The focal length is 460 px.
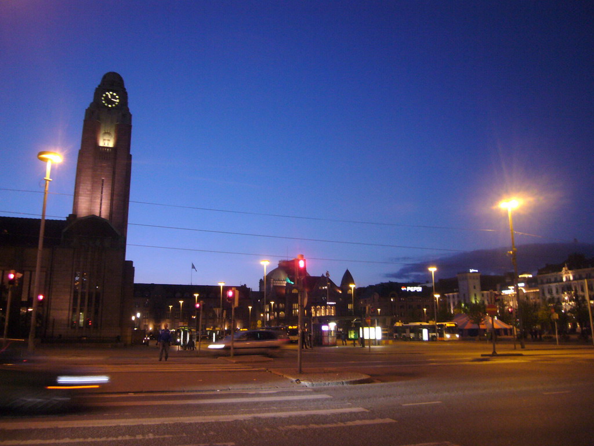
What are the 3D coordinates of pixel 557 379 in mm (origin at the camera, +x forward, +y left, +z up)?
(13789, -7858, -4722)

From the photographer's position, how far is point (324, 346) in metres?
41.0

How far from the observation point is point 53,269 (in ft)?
176

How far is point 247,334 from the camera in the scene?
2847 centimetres

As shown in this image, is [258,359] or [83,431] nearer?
[83,431]

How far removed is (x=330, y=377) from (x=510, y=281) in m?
29.3

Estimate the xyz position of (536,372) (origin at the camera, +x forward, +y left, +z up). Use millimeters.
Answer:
(15992, -8382, -5232)

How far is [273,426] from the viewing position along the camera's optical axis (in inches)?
298

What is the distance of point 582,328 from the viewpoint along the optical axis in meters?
56.2

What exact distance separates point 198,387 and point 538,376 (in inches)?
421

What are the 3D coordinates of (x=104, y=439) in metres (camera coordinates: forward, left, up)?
(6.58, 2.77, -3.12)

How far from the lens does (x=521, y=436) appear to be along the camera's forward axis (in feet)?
22.6

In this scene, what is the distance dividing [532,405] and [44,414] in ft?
31.4

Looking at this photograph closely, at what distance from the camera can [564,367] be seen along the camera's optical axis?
1767cm

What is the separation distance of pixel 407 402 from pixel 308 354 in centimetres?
2049

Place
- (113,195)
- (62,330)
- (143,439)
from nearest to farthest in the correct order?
(143,439) < (62,330) < (113,195)

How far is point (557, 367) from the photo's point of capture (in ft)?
59.1

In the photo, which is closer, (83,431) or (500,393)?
(83,431)

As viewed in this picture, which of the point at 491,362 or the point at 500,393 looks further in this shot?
the point at 491,362

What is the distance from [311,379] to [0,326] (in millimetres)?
49375

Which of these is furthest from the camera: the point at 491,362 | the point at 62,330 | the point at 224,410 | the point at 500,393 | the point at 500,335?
the point at 500,335

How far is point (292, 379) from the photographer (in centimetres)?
1376

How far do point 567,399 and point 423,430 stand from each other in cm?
482
